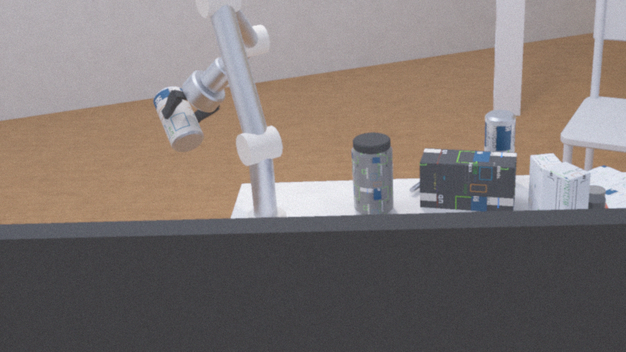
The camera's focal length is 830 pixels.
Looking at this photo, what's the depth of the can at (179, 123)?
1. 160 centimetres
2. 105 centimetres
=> 1. 160 centimetres
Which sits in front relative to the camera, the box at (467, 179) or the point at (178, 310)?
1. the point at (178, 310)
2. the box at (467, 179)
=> 1. the point at (178, 310)
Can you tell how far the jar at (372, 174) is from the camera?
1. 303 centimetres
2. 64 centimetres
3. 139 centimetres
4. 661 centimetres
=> 3. 139 centimetres
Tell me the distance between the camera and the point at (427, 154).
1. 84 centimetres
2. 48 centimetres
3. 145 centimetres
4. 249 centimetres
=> 3. 145 centimetres
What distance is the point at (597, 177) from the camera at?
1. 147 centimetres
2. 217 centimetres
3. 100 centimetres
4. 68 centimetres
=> 1. 147 centimetres
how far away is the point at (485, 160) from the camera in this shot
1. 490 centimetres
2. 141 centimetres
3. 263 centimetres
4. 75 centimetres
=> 2. 141 centimetres
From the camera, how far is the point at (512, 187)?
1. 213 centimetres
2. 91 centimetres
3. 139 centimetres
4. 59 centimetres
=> 3. 139 centimetres
